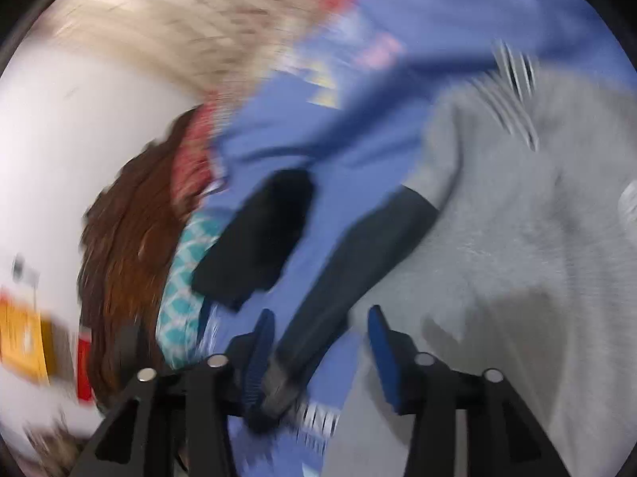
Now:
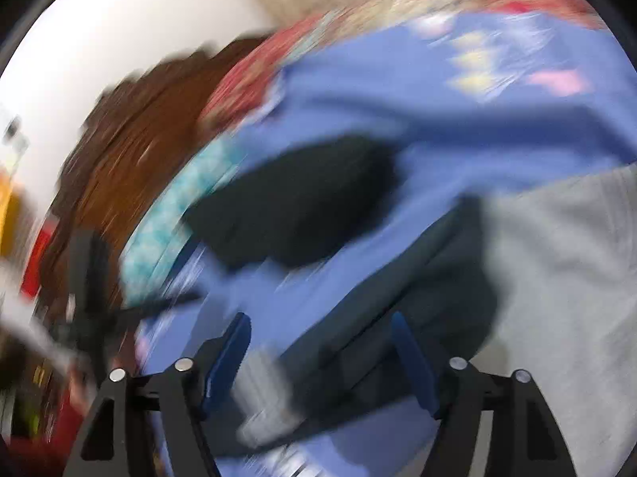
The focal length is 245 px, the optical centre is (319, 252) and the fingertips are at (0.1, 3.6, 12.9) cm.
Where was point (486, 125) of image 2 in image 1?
[351, 119]
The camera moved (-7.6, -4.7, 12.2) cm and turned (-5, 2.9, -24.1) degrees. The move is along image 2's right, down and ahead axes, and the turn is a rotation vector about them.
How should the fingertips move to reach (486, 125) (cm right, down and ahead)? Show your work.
Match in image 1: (351, 119)
Lens distortion: too large to triangulate
Depth by eye ≈ 20.1 cm
Right of the camera ≈ 18.9 cm
Down from the camera ≈ -14.4 cm
Offset = (right, down, depth) − fingertips = (18.9, -14.4, 20.1) − (0.1, 3.6, 12.9) = (18.8, -18.0, 7.2) cm
Is that point where the fingertips would close? no
